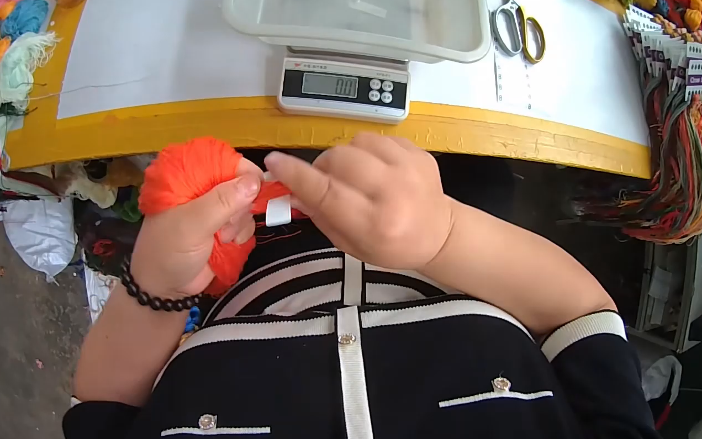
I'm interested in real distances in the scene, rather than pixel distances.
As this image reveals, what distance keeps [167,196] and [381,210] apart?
0.457ft

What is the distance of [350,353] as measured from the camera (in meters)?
0.218

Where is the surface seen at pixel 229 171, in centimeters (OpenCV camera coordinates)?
(-8.3, -3.3, 22.2)

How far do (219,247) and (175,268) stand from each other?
3.9 centimetres

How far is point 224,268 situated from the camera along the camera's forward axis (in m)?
0.253

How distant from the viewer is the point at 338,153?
0.644 feet

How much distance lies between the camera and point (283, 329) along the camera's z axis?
240 mm

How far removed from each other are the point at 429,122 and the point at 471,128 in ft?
0.196

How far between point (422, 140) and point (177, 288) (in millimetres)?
327

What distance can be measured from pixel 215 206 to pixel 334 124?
0.234 meters

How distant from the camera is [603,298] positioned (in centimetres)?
26.1

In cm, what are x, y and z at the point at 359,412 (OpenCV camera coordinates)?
(0.6, 11.8, 18.7)

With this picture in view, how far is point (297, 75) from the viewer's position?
0.371m

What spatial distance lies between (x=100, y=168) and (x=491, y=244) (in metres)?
0.741

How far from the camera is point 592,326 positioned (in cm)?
23.5

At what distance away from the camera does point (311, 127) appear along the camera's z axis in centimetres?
39.9

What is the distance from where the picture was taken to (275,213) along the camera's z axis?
20.5 centimetres

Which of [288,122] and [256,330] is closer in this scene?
[256,330]

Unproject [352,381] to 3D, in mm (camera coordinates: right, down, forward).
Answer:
(1, 104, 203)
